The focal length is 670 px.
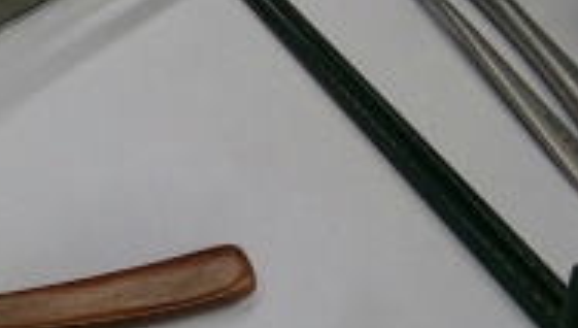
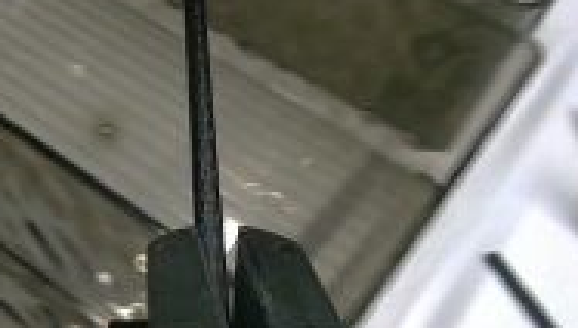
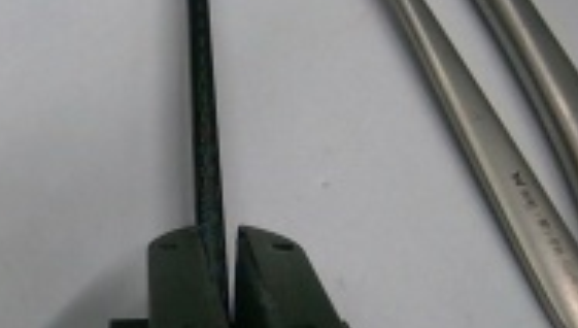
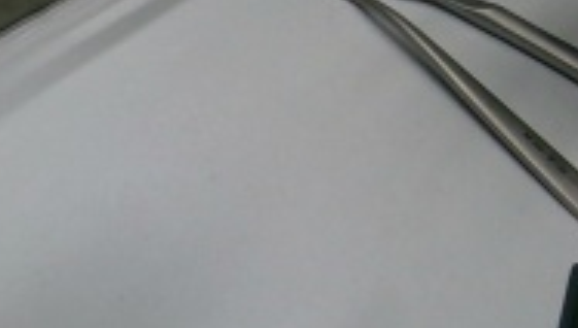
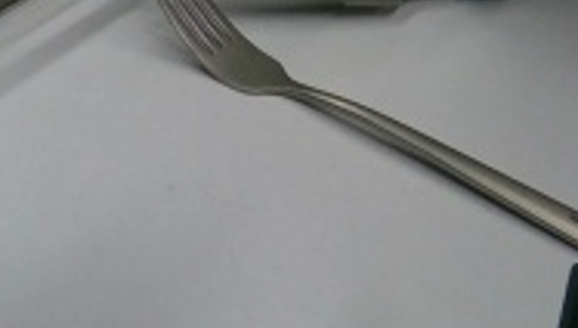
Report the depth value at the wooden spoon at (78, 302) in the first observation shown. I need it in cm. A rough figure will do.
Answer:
15 centimetres
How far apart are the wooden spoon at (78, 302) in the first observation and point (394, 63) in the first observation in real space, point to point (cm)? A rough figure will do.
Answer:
16 centimetres
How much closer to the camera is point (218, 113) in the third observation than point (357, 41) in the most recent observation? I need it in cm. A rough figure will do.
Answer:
12 centimetres
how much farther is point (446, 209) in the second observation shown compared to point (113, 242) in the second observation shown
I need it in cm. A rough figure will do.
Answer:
12 centimetres
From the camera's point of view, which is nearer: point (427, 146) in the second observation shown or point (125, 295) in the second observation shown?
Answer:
Point (125, 295) in the second observation shown
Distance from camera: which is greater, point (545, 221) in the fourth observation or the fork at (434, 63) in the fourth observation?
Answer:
The fork at (434, 63) in the fourth observation
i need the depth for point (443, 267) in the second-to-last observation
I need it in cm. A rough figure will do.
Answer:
20 centimetres
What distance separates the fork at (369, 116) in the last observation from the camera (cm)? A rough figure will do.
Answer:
23 centimetres
